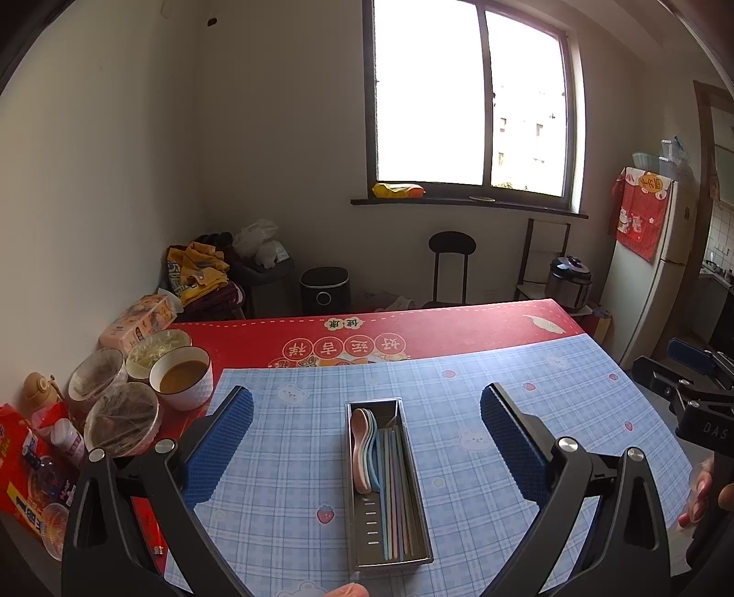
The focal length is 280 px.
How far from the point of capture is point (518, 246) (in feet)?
4.841

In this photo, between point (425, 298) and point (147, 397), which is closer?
point (147, 397)

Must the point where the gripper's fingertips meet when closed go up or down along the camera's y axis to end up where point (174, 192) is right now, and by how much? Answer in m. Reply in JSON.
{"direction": "up", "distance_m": 0.516}

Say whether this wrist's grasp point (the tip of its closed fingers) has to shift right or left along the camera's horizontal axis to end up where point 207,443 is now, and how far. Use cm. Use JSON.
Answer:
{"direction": "left", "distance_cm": 5.0}

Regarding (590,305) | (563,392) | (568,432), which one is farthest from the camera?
(590,305)

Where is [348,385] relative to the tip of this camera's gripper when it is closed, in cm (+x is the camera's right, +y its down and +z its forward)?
(-3.2, 12.4, 41.3)

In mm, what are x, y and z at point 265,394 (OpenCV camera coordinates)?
(-197, 177, 518)

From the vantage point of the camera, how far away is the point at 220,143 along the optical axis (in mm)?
1088

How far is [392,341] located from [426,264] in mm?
900

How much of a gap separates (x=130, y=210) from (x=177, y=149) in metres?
0.450

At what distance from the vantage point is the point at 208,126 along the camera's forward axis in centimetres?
103.2

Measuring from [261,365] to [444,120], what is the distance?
1470 millimetres

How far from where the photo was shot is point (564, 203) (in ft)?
4.841

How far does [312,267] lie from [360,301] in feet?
1.056

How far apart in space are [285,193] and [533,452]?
1.388m

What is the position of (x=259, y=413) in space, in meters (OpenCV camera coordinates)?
(-0.197, 0.202, 0.476)

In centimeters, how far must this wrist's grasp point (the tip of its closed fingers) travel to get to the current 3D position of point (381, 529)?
31.2

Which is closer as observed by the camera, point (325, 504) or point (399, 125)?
point (325, 504)

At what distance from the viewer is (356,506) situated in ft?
1.066

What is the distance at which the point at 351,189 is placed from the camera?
50.17 inches

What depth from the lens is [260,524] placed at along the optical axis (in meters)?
0.289

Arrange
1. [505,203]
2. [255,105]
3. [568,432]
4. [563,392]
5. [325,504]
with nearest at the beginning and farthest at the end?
[325,504] → [568,432] → [563,392] → [255,105] → [505,203]

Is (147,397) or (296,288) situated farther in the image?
(296,288)

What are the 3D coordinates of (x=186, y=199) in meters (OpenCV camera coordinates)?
(-0.815, -0.486, 1.039)

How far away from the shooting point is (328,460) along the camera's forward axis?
395 millimetres

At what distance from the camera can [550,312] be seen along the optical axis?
2.454 feet

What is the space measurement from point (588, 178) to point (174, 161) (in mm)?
2323
